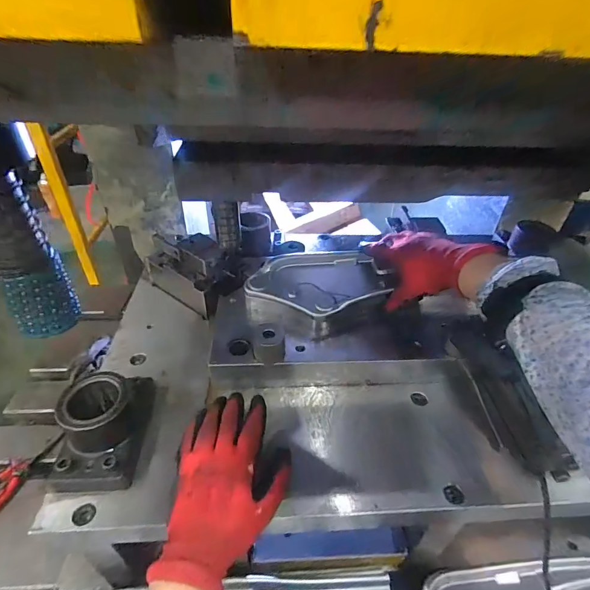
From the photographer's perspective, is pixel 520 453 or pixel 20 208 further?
pixel 520 453

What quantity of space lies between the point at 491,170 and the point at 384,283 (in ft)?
0.766

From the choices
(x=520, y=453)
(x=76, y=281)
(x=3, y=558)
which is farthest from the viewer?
(x=76, y=281)

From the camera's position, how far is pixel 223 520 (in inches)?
13.46

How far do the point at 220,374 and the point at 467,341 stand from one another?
1.117ft

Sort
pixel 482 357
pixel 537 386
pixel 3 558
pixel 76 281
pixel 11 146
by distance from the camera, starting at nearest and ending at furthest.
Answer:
pixel 11 146 < pixel 537 386 < pixel 482 357 < pixel 3 558 < pixel 76 281

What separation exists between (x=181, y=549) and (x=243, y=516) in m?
0.059

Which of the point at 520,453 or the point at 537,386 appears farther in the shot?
the point at 520,453

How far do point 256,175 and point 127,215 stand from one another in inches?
27.78

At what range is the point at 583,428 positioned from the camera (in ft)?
0.866

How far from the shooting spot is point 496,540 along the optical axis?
53.0 cm

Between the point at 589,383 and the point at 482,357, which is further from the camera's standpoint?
the point at 482,357

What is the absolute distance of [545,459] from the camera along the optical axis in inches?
16.30

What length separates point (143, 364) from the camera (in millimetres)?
534

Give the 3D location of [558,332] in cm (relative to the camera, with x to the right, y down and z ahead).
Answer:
(21.1, 3.0, 29.9)

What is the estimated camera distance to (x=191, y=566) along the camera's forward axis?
32.5cm

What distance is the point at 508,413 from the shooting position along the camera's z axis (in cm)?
46.9

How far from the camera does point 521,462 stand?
1.428ft

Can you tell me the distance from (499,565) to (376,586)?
19.4 centimetres

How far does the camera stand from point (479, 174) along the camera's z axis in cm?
33.7

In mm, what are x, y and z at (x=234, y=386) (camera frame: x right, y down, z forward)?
(-78, 118, 489)

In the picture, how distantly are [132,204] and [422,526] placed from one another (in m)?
0.868

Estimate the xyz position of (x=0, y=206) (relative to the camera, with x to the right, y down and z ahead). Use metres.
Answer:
(-0.196, -0.059, 0.255)
